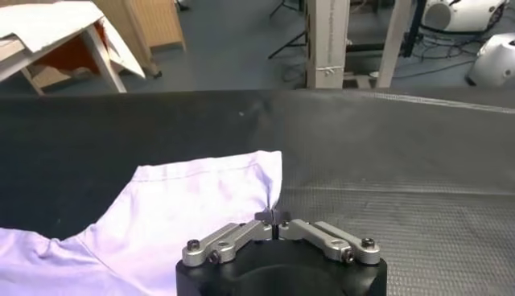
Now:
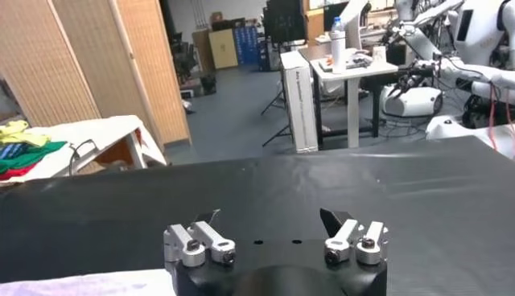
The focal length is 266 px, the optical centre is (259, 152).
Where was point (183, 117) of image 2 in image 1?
[174, 14]
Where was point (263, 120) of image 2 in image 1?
[271, 24]
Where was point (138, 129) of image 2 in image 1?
[98, 24]
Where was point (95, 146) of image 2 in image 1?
[24, 46]
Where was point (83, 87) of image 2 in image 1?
out of view
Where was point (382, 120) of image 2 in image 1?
[418, 35]
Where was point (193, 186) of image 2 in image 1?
[146, 142]
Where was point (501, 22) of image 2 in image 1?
out of view
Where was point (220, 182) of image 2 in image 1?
[197, 138]
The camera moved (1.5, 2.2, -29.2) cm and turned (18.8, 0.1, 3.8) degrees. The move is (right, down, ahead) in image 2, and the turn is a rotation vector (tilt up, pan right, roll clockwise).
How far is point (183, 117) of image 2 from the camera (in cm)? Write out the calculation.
Match in image 1: (174, 14)
Lens distortion: small
Without the rotation = (174, 14) rotated by (-18.8, -0.1, -3.8) degrees = (177, 117)
Parallax in x = 177 - 183 = -6 px, too small to triangulate
Depth ~ 282.0 cm
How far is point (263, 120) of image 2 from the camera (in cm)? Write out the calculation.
Match in image 1: (271, 24)
Lens distortion: small
Without the rotation = (271, 24) rotated by (-18.8, -0.1, -3.8) degrees = (264, 119)
Parallax in x = 264 - 263 = 1 px, too small to triangulate
Depth ~ 327.4 cm
